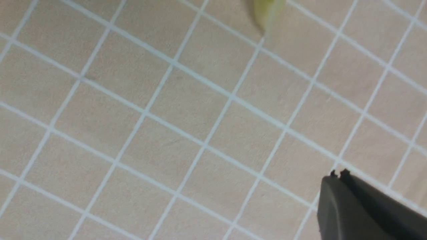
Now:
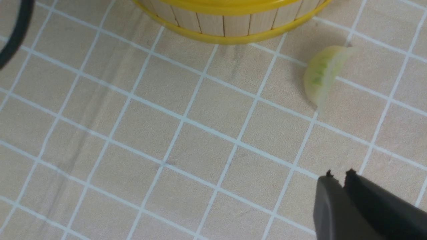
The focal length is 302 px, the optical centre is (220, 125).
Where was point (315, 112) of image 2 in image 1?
[262, 38]
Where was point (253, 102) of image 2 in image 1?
[195, 17]
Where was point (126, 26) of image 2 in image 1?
out of view
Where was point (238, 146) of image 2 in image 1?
[174, 66]
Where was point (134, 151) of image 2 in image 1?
[44, 59]
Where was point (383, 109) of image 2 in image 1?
[330, 44]
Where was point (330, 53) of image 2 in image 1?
out of view
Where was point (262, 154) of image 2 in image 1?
[200, 79]
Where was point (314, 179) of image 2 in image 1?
[252, 111]
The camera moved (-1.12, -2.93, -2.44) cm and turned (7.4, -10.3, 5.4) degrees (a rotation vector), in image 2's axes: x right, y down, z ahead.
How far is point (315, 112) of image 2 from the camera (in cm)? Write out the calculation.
Match in image 1: (262, 38)
Lens distortion: small
Without the rotation = (262, 38) rotated by (-7.4, 10.3, -5.4) degrees = (310, 70)
Shift in y = 70 − 112 = -42 px
Pixels from centre = 70 − 125 = -55 px
Depth = (focal length × move down − pixels from centre × move ahead) / shift = (302 × (-2.93) − (-55) × (-2.44)) / (-42) = (-884.86 − 134.2) / (-42) = -1019.06 / (-42) = 24.3 cm
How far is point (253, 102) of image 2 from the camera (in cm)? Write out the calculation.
Match in image 1: (195, 17)
Lens distortion: small
Without the rotation = (195, 17) rotated by (-7.4, 10.3, -5.4) degrees = (241, 60)
Shift in y = 60 − 102 = -42 px
Pixels from centre = 60 − 125 = -65 px
Depth = (focal length × move down − pixels from centre × move ahead) / shift = (302 × (-2.93) − (-65) × (-2.44)) / (-42) = (-884.86 − 158.6) / (-42) = -1043.46 / (-42) = 24.8 cm
